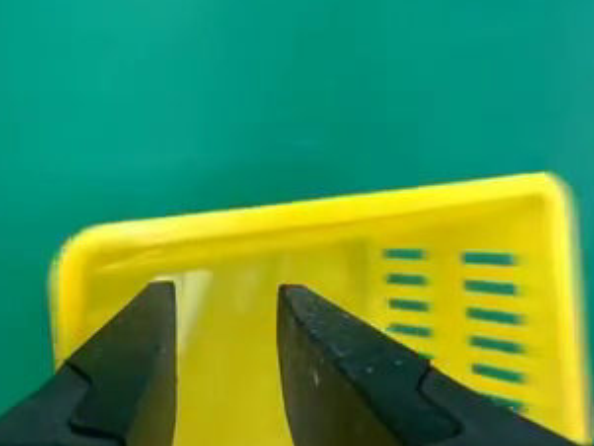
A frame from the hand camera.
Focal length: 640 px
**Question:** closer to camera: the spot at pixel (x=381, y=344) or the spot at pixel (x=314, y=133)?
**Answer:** the spot at pixel (x=381, y=344)

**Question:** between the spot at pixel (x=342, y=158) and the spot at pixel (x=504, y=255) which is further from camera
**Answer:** the spot at pixel (x=342, y=158)

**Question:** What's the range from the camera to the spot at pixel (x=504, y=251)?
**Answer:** ~158 mm

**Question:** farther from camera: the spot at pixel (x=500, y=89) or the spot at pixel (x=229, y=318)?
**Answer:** the spot at pixel (x=500, y=89)

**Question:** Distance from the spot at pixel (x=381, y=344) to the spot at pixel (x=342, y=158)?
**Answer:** ~110 mm

